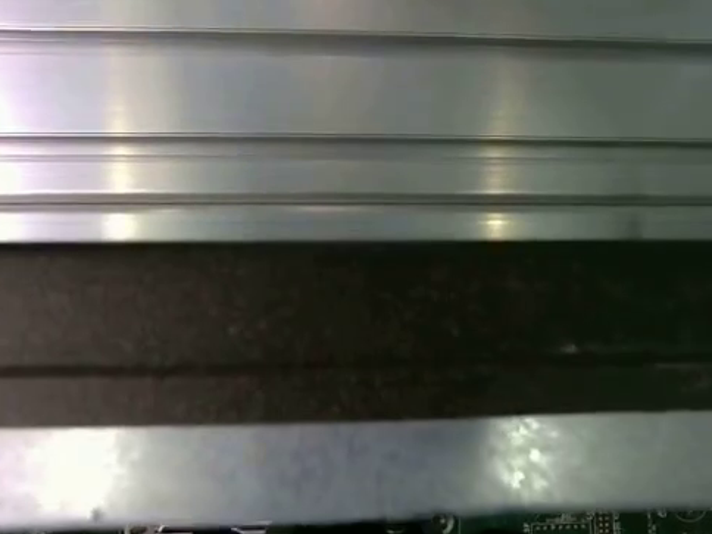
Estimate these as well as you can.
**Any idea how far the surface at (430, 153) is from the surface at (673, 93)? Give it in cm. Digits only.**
10.1

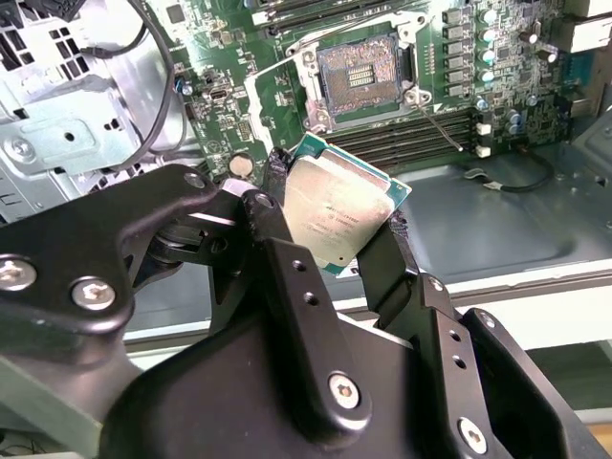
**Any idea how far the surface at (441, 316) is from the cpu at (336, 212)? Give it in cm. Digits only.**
5.9

